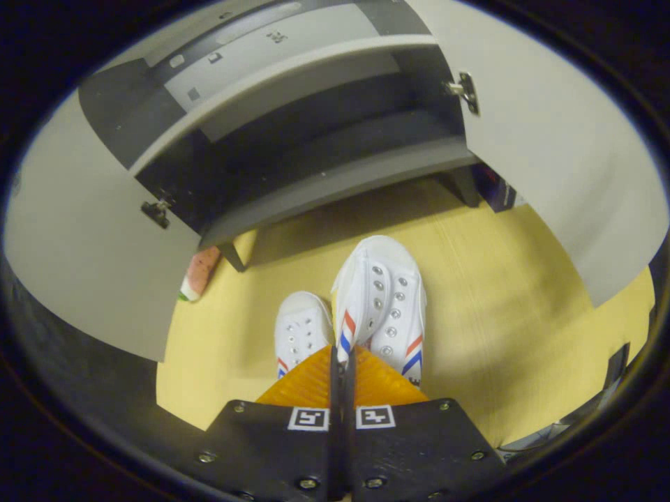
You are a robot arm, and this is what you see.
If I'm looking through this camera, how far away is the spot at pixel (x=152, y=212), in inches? Roughly 9.3 inches
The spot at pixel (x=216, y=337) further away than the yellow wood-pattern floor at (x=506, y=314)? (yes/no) Yes
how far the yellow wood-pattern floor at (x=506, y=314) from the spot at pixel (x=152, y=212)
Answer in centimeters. Roughly 49.2 centimeters
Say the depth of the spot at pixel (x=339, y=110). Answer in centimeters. Roughly 47.2 centimeters
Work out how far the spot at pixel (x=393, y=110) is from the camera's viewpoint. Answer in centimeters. Roughly 46.6 centimeters
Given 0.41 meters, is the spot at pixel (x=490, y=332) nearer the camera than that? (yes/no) Yes
